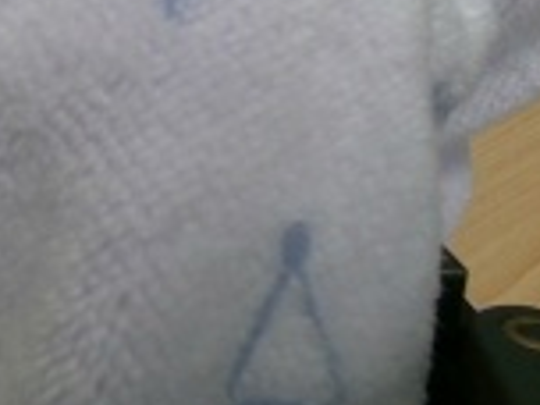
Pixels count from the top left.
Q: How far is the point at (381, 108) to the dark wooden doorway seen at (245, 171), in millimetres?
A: No dark wooden doorway in view.
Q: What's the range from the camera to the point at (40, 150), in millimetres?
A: 65
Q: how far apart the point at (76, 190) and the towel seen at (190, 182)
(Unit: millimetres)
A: 10
